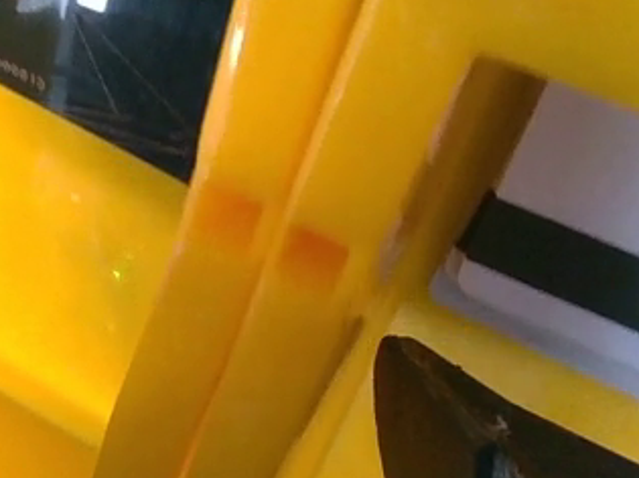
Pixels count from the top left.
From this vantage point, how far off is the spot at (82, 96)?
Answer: The spot at (82, 96) sits about 176 mm away.
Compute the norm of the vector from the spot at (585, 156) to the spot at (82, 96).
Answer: My estimate is 96 mm.
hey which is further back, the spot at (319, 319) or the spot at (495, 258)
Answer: The spot at (495, 258) is further.
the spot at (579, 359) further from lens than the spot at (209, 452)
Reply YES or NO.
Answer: YES
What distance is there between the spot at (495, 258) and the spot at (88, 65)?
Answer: Close to 87 mm.
